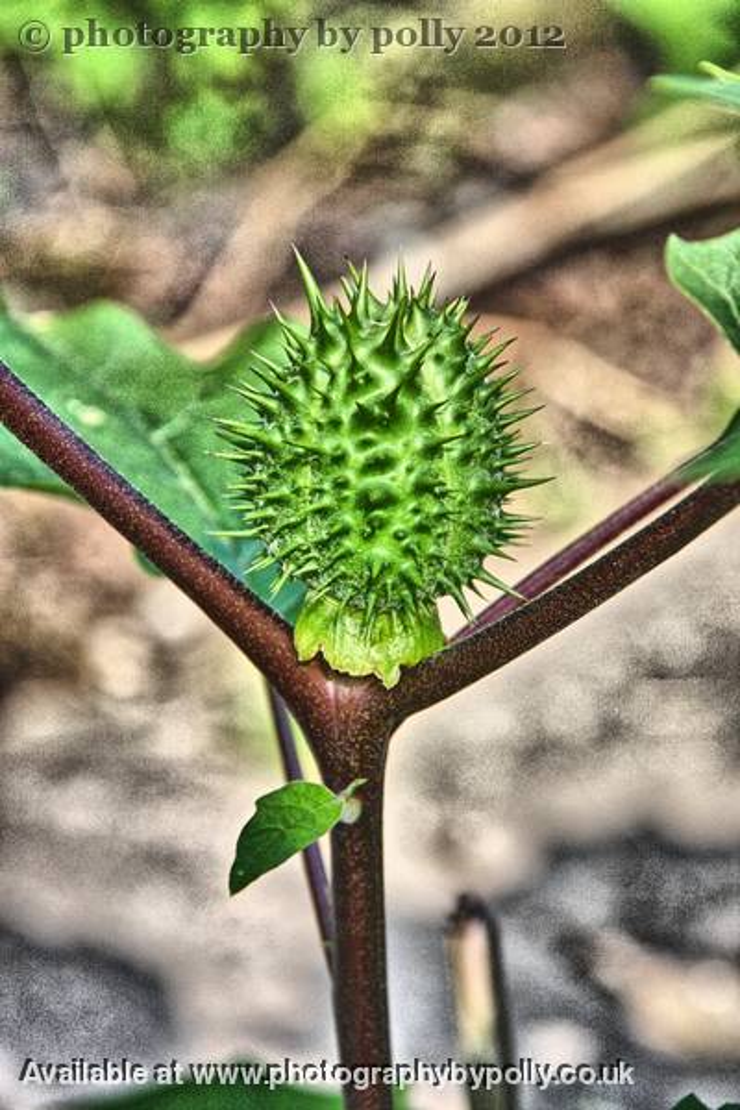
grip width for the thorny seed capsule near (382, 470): 3.8cm
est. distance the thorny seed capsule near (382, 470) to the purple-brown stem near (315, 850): 8.3cm
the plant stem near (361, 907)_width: 0.6cm
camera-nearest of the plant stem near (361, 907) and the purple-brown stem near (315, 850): The plant stem
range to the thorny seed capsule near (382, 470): 26.9cm
